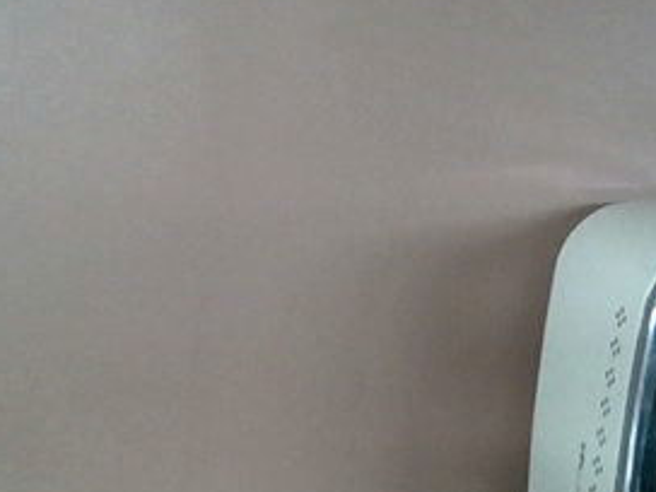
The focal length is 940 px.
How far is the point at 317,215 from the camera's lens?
0.536 metres

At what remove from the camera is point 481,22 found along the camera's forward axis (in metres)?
0.527

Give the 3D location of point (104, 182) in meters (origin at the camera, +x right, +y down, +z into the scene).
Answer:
(-0.127, -0.036, 0.534)

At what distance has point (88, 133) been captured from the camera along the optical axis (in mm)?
531

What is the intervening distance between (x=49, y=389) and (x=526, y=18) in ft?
1.139

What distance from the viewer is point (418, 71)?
529 millimetres

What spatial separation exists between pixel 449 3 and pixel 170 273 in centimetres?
22.0

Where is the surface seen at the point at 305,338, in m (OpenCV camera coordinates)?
(-0.013, 0.054, 0.543)

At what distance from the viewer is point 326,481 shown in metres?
0.552

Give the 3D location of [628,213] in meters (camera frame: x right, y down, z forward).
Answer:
(0.158, -0.017, 0.489)

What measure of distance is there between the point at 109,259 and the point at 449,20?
0.235 meters

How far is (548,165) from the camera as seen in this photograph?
21.05 inches

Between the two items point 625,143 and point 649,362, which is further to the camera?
point 625,143

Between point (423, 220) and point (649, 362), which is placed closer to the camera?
point (649, 362)

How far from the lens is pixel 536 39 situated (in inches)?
20.79

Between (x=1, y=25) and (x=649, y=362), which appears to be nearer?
(x=649, y=362)

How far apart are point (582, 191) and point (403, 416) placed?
0.167m

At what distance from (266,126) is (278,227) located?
0.189 feet

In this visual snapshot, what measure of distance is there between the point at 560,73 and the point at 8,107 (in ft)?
1.023

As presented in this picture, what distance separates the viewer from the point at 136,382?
0.545 meters

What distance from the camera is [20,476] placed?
55.0cm
